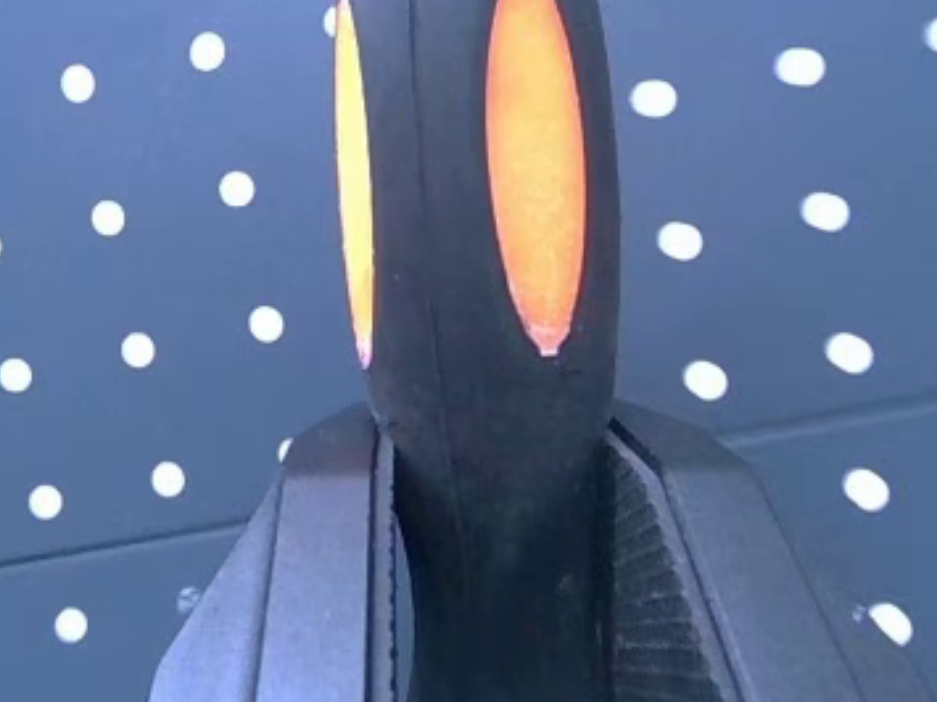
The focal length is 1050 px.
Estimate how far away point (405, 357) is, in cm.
8.4
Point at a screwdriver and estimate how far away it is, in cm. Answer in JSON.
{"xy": [481, 336], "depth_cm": 8.1}
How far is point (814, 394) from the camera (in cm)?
17.1
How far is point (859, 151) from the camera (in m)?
0.169
